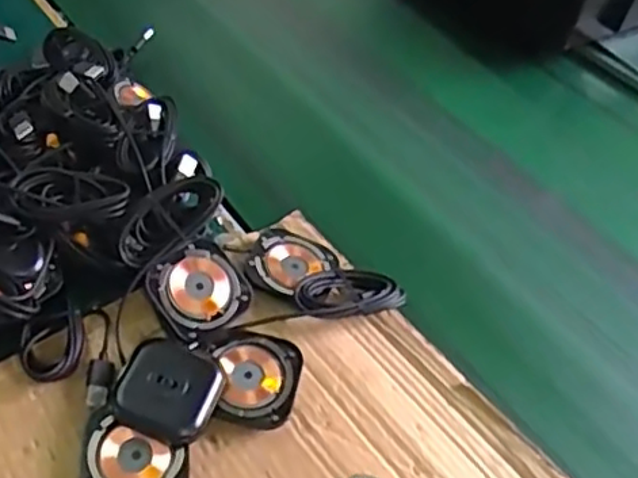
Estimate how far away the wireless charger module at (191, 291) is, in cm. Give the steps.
Opposite edges: (160, 323), (245, 278)
Real span: about 6.2 cm
Apparent span = sqrt((245 - 160)^2 + (323 - 278)^2) = 96 px
Focal length: about 750 px
Distance = focal length * real span / apparent span = 750 * 6.2 / 96 = 48.4 cm
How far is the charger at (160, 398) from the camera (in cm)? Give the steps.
Opposite edges: (120, 373), (212, 415)
Real span: about 5.9 cm
Apparent span = sqrt((212 - 120)^2 + (415 - 373)^2) = 101 px
Distance = focal length * real span / apparent span = 750 * 5.9 / 101 = 43.8 cm
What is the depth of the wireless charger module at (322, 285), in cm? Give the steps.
Opposite edges: (258, 288), (391, 279)
Real span: about 9.0 cm
Apparent span = sqrt((391 - 258)^2 + (288 - 279)^2) = 133 px
Distance = focal length * real span / apparent span = 750 * 9.0 / 133 = 50.8 cm
